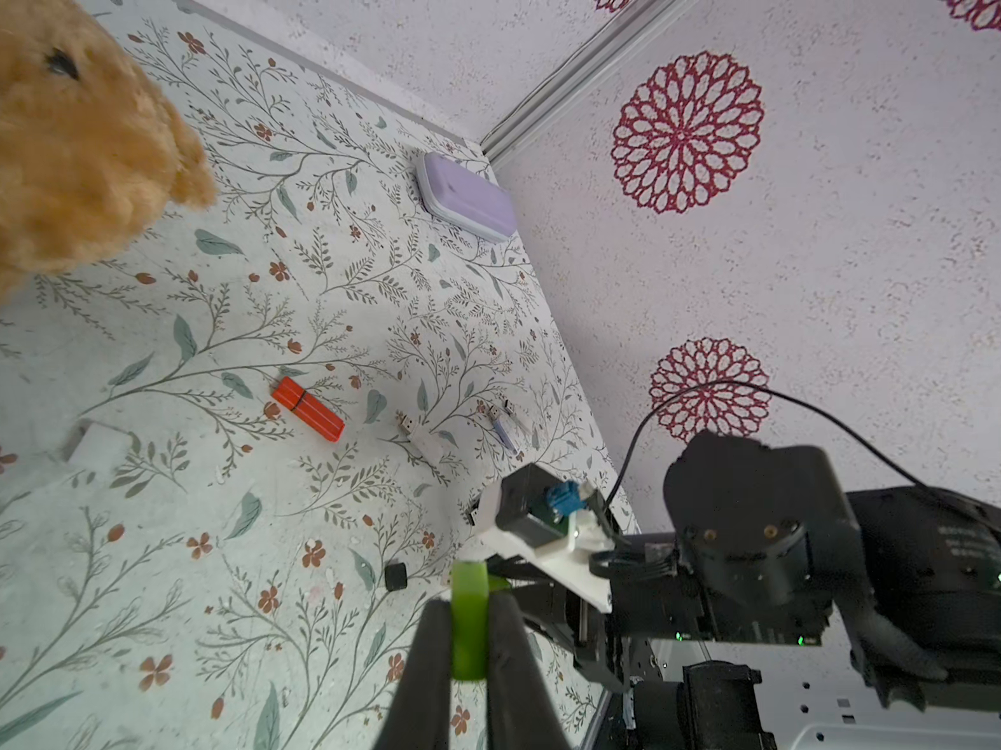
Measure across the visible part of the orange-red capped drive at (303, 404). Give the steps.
Real span ≈ 5.3 cm
Opposite edges: (278, 385), (341, 434)
Apparent span = √((341 − 278)² + (434 − 385)²) = 80 px
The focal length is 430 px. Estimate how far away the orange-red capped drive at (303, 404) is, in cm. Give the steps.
Depth = focal length × real span / apparent span = 430 × 5.3 / 80 = 28.5 cm
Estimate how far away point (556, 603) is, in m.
0.263
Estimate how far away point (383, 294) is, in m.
0.405
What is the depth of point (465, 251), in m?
0.557
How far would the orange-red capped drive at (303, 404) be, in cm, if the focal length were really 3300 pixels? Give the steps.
Depth = focal length × real span / apparent span = 3300 × 5.3 / 80 = 218.6 cm
